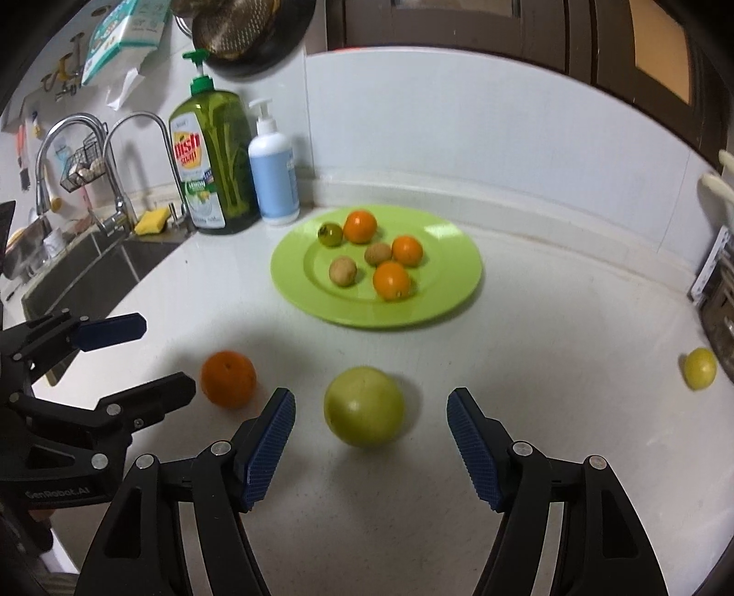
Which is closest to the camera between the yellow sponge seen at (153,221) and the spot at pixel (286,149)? Between the yellow sponge seen at (153,221) and the spot at pixel (286,149), the one more in the foreground is the spot at pixel (286,149).
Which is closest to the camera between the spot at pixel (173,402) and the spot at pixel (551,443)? Between the spot at pixel (173,402) and the spot at pixel (551,443), the one more in the foreground is the spot at pixel (173,402).
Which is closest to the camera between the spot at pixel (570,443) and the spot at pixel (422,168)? Between the spot at pixel (570,443) and the spot at pixel (422,168), the one more in the foreground is the spot at pixel (570,443).
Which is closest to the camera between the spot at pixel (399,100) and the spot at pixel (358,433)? Between the spot at pixel (399,100) and the spot at pixel (358,433), the one more in the foreground is the spot at pixel (358,433).
